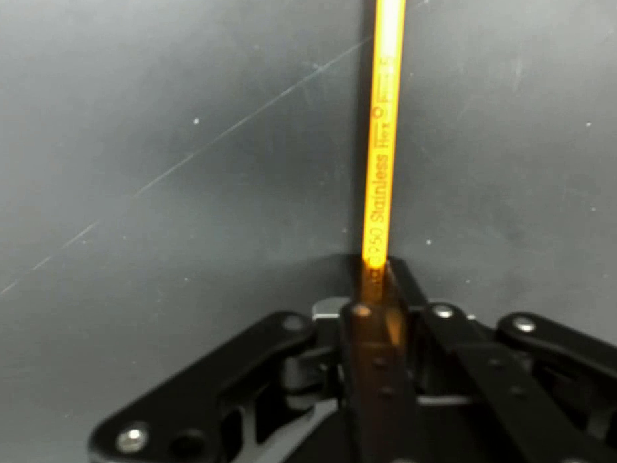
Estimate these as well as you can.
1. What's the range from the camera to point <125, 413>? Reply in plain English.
8.9 cm or so.
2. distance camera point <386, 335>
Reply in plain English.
11.6 cm or so.
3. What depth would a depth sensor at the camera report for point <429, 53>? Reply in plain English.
Its depth is about 15.2 cm.
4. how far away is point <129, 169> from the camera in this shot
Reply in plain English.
Close to 15.8 cm.
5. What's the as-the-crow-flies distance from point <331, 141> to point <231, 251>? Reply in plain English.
About 5.1 cm.
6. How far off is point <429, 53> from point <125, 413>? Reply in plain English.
Just about 13.0 cm.
